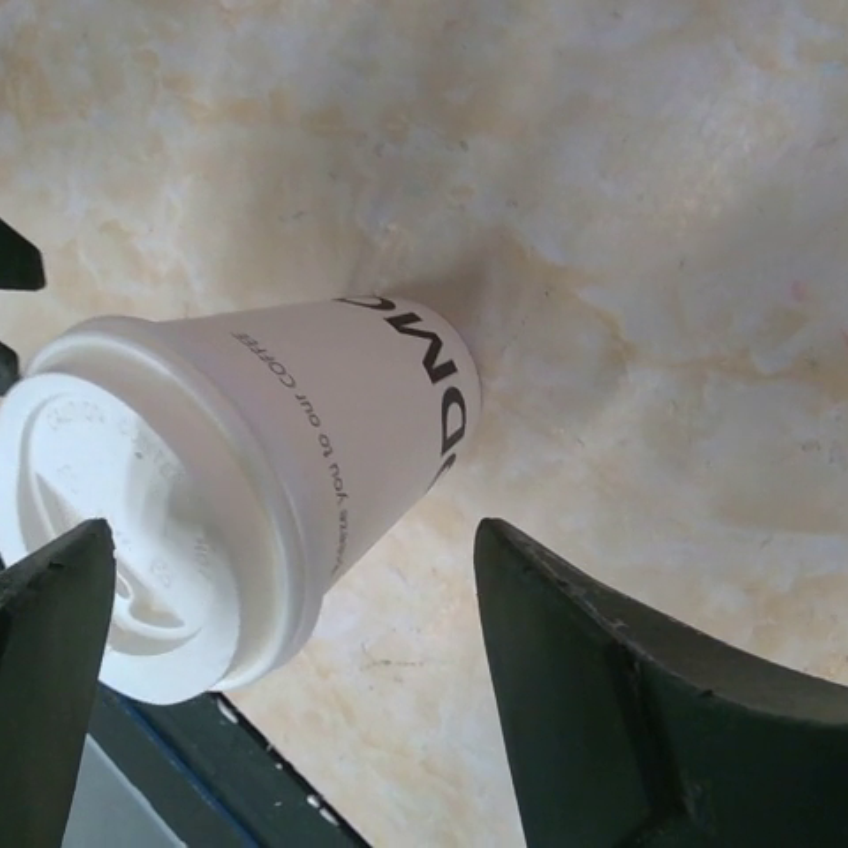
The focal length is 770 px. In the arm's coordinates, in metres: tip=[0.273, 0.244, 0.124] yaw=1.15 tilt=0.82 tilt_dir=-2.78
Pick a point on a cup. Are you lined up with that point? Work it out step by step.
Cup: pixel (272, 477)
Where the gripper would land if it went straight down: (294, 534)
Gap right in the image ≈ -0.004 m
Gap up in the image ≈ 0.011 m
Image right, in the arm's axes = (cos(yaw), sin(yaw)) = (cos(1.15), sin(1.15)) = (0.408, 0.913)
Image up, in the arm's axes = (-sin(yaw), cos(yaw)) = (-0.913, 0.408)
Move = gap right × image right + gap up × image up = -0.004 × (0.408, 0.913) + 0.011 × (-0.913, 0.408) = (-0.012, 0.001) m
Goal = tip + move = (0.273, 0.244) + (-0.012, 0.001) = (0.261, 0.245) m
Distance to move = √((-0.012)² + 0.001²) = 0.012 m
Lined up (within 0.02 m)? 0.012 < 0.02, so yes
